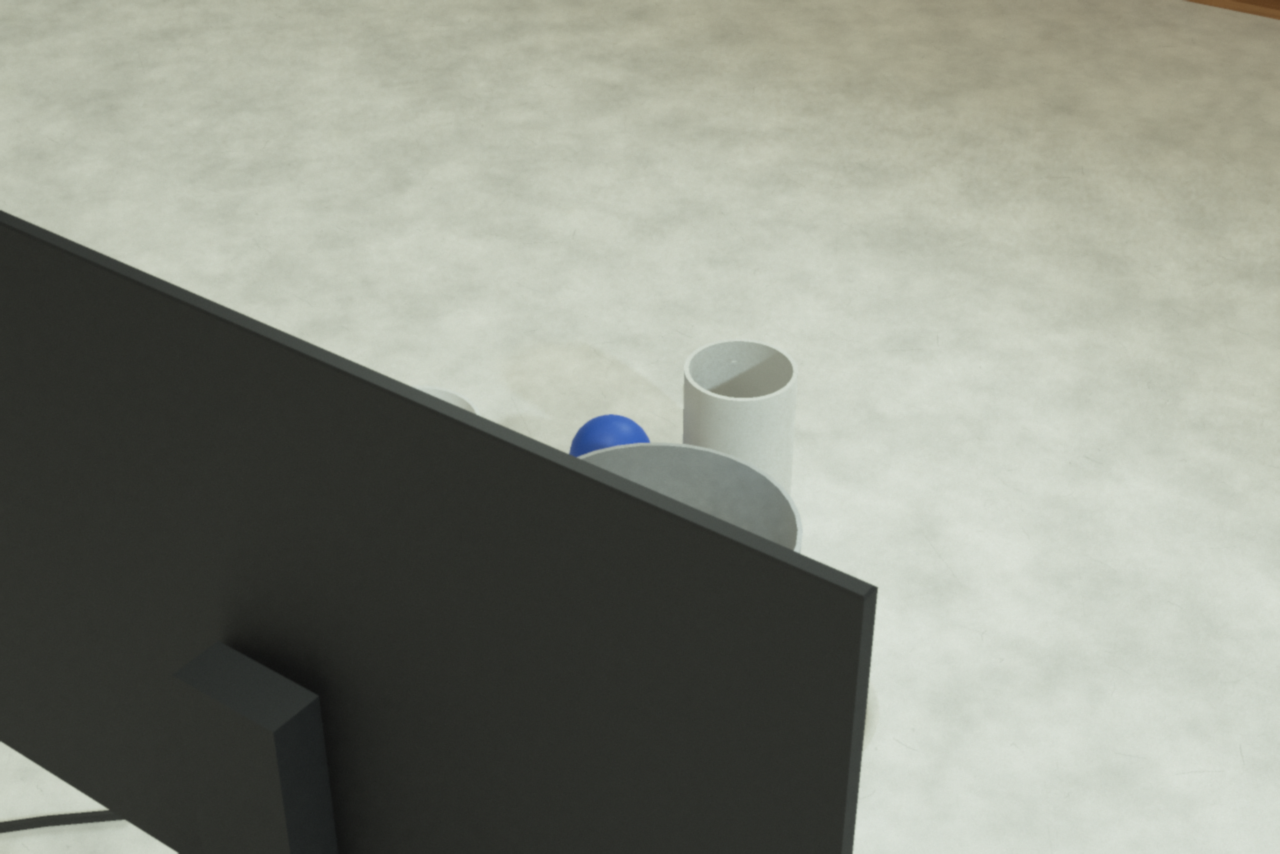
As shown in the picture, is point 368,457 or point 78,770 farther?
point 78,770

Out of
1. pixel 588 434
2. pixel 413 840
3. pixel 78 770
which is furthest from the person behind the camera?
pixel 588 434

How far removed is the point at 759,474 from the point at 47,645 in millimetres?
467

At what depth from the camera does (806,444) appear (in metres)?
1.378

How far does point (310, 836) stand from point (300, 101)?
116.9cm

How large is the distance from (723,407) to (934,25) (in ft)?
2.882

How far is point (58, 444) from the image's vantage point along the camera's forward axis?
784mm

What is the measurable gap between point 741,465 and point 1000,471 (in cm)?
24.3

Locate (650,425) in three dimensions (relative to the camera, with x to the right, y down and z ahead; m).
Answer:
(0.008, -0.001, 1.396)

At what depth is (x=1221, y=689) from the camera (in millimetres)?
1170

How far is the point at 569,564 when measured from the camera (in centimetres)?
62.5

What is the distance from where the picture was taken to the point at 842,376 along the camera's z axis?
145.0 cm

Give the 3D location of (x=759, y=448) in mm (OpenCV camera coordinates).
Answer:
(78, 14, 1263)

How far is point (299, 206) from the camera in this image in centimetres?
166.5

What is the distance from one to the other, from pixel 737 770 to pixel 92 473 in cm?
30.9

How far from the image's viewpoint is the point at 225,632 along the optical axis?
776mm

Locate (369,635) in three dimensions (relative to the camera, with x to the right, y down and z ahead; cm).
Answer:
(-9.9, 7.7, 71.5)

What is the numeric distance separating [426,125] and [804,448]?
0.600 meters

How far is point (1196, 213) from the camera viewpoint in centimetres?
166.0

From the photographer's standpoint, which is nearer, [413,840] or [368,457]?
[368,457]

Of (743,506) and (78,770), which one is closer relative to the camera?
(78,770)

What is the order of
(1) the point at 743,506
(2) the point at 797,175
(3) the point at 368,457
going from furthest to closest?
(2) the point at 797,175 > (1) the point at 743,506 > (3) the point at 368,457

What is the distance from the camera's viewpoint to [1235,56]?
192.7cm
